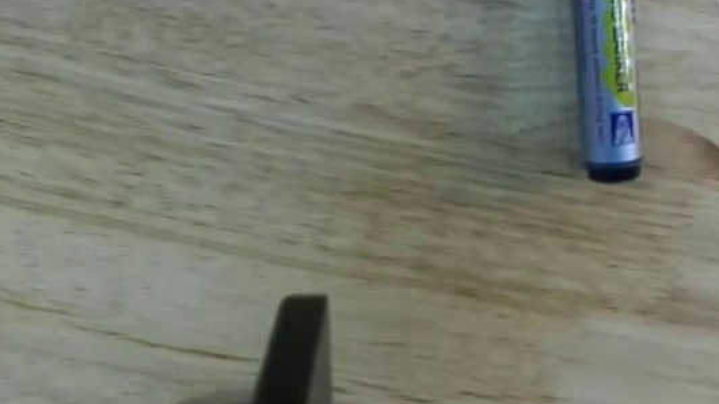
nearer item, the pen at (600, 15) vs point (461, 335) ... The pen at (600, 15)
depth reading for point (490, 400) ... 35 cm
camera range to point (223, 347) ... 35 cm
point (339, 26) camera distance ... 32 cm
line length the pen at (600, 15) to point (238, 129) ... 12 cm
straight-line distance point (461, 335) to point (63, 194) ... 14 cm
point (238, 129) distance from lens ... 33 cm
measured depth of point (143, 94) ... 33 cm
